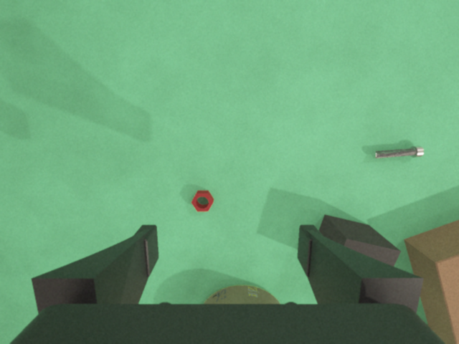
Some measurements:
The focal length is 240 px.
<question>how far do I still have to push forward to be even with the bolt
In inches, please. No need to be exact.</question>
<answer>3 inches</answer>
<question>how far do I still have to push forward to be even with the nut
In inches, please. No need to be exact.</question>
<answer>3 inches</answer>
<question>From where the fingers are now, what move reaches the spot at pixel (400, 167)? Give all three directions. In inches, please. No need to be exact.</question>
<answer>Right: 6 inches / up: 1 inch / forward: 3 inches</answer>
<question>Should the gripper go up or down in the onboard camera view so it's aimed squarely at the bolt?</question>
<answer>Up</answer>
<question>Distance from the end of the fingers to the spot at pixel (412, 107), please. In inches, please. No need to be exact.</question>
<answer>7 inches</answer>
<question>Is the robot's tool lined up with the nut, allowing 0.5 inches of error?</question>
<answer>No</answer>
